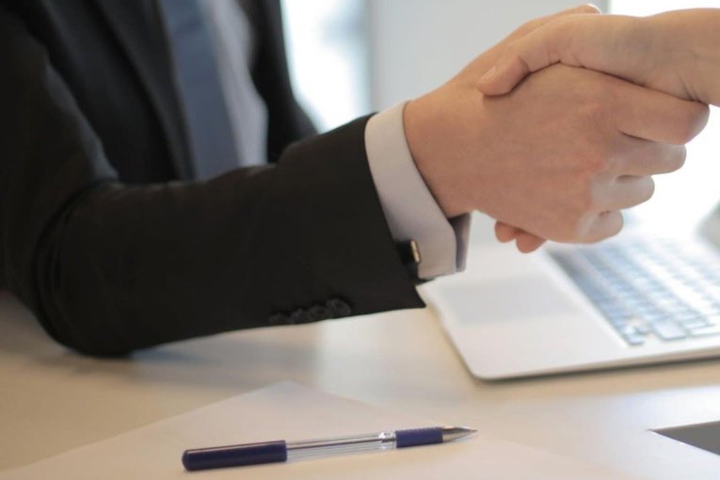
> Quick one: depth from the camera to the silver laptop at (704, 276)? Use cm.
About 104.7 cm from the camera.
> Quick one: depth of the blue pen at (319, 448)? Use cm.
About 79.8 cm from the camera.
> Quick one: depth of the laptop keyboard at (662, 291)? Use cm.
About 102.5 cm from the camera.
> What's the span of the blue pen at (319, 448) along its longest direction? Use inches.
It's about 5.2 in long.
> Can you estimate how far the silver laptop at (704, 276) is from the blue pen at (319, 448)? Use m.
roughly 0.317 m
